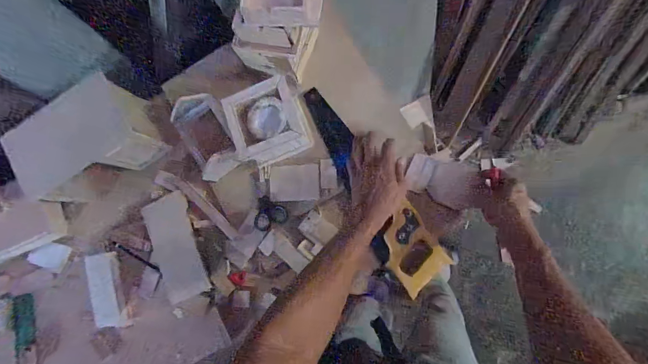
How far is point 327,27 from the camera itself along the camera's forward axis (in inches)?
23.45

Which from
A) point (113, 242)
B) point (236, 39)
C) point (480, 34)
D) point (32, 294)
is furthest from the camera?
point (480, 34)

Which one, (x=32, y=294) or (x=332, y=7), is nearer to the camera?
(x=332, y=7)

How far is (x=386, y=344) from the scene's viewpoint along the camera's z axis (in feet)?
1.650

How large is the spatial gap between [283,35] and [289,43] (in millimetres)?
14

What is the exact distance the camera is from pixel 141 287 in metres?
0.608

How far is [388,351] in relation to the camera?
0.500 metres

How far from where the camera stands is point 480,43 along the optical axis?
3.262ft

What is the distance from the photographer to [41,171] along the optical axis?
1.937 ft

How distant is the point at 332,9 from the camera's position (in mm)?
581

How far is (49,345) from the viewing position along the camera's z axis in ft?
2.066

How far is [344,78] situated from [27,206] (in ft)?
2.250

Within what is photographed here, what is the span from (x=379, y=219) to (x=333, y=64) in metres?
0.323

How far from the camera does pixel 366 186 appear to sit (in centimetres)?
55.9

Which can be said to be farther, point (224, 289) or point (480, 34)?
point (480, 34)

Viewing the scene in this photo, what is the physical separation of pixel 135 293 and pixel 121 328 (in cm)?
7.0

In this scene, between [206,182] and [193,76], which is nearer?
[206,182]

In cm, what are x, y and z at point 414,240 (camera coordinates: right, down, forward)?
(15.5, 10.0, 53.4)

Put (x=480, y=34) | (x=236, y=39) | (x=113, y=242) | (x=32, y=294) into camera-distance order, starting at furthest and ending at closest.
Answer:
(x=480, y=34), (x=32, y=294), (x=113, y=242), (x=236, y=39)

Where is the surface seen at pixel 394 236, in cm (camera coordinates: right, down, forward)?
(12.3, 9.5, 53.9)

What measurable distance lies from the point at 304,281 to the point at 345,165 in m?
0.217

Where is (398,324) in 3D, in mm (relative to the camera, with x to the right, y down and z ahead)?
(123, 236, 514)

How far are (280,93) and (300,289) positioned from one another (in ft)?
1.068
